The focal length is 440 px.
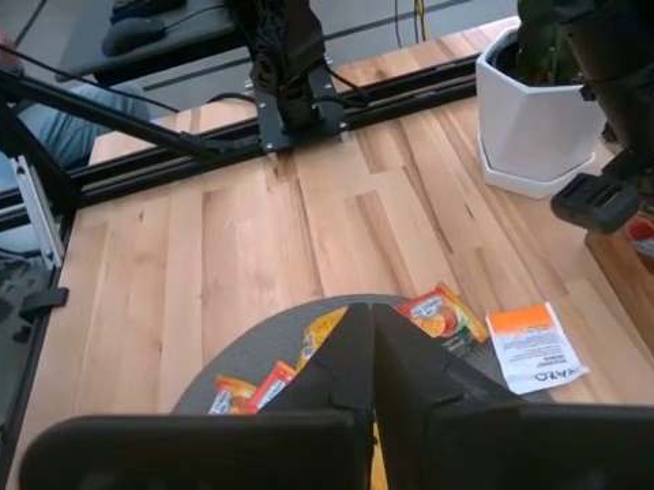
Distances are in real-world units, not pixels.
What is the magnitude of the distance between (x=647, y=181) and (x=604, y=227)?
1.86 inches

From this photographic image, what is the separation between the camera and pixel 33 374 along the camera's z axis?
18.91 inches

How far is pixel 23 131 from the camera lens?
55.7 centimetres

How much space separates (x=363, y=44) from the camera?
2.387 m

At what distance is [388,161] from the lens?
0.585 meters

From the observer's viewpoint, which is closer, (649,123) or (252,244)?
(649,123)

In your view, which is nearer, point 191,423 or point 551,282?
point 191,423

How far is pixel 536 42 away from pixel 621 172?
169mm

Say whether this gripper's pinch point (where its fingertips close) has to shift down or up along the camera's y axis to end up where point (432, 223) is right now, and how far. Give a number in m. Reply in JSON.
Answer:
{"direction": "up", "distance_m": 0.043}

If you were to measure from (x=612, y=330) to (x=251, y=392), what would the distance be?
332 mm

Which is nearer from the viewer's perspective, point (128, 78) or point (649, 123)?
point (649, 123)

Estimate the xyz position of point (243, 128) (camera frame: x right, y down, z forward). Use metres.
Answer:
(-0.126, -0.174, 0.663)

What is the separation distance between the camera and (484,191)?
0.520m

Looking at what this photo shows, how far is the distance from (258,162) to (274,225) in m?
0.131

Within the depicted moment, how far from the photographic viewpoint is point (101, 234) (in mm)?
605

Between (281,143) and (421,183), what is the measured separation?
205 mm

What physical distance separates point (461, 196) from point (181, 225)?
14.07 inches

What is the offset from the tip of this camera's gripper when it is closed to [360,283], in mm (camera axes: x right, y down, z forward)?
(25, 22, 364)

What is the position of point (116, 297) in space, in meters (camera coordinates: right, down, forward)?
(-0.252, 0.063, 0.528)

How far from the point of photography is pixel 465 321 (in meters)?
0.413

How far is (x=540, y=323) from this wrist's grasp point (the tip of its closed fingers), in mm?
351

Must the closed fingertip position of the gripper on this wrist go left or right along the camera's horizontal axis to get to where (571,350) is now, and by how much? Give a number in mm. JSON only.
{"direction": "right", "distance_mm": 203}

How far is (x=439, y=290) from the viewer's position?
43.6 cm

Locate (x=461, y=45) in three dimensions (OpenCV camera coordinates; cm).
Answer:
(21.7, -32.4, 71.4)

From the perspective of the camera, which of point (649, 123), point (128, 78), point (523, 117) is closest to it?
point (649, 123)

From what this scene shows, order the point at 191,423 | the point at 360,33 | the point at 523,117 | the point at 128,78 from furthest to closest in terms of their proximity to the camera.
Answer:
the point at 360,33
the point at 128,78
the point at 523,117
the point at 191,423

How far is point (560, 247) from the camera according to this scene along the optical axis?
0.452 metres
